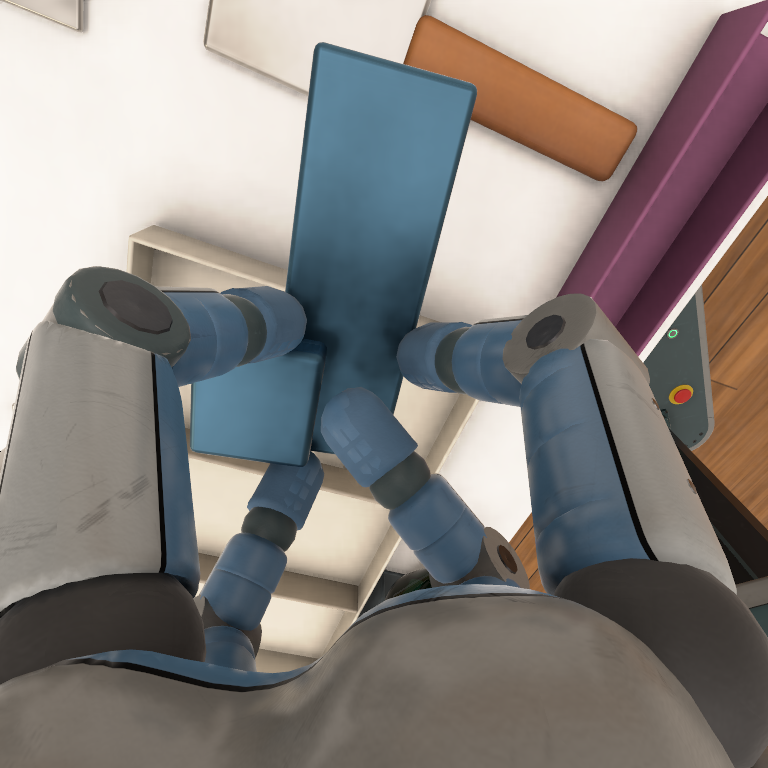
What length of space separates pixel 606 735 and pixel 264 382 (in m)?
0.129

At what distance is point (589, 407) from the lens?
6.7 centimetres

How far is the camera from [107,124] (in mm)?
227

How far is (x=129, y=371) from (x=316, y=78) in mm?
97

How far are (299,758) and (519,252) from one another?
27.3cm

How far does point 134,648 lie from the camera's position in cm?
4.4

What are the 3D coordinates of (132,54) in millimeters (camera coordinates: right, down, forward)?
(-123, -161, 212)

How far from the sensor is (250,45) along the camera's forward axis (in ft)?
0.678

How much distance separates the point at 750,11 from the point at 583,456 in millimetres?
253

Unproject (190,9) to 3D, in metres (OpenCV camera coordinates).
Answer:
(-0.091, -0.176, 0.204)

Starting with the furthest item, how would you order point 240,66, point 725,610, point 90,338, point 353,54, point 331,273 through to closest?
point 240,66, point 331,273, point 353,54, point 90,338, point 725,610

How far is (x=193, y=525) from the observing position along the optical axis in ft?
0.200

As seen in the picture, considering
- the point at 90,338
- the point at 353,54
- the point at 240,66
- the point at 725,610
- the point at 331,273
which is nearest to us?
the point at 725,610

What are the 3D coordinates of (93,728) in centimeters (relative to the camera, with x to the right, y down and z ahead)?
(-2.3, 2.7, 3.4)

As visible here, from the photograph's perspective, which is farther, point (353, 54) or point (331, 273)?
point (331, 273)

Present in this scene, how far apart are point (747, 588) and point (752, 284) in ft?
3.194

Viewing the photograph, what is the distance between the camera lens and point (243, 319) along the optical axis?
0.105 m

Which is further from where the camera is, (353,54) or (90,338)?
(353,54)

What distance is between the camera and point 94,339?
2.64 inches

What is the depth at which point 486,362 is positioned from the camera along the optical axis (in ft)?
0.328

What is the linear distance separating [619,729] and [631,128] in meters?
0.273

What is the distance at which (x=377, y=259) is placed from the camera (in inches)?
5.46

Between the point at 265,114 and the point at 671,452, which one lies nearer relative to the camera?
the point at 671,452
